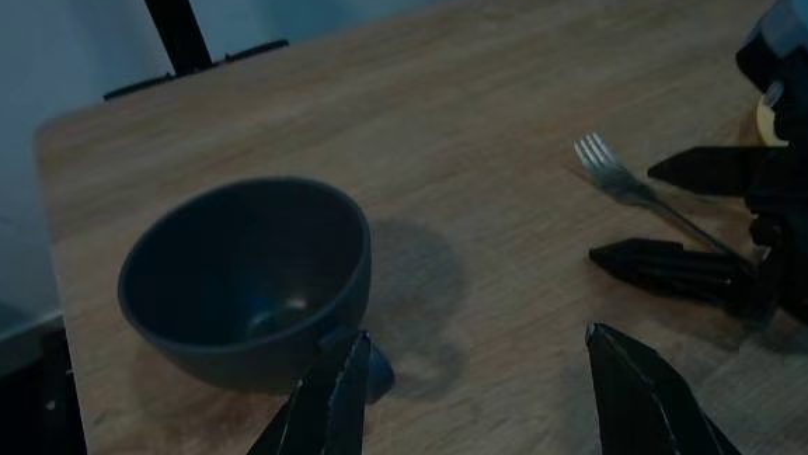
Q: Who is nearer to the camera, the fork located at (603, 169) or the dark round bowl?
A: the dark round bowl
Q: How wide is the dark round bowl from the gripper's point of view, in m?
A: about 0.095 m
